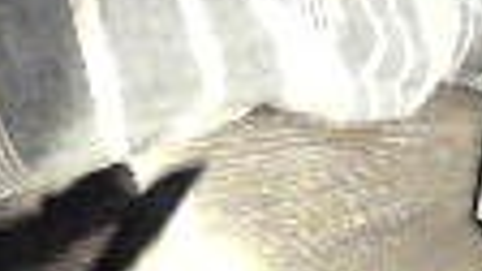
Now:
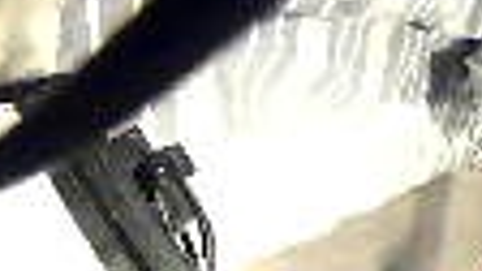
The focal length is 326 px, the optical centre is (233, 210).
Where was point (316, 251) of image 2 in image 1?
[447, 115]
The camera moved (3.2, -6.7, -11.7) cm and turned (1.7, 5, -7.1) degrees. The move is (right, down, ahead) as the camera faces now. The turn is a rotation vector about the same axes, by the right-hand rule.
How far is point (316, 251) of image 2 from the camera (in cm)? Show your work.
Same point in image 1: (447, 115)
Lens distortion: too large to triangulate
Estimated depth ≈ 27.3 cm
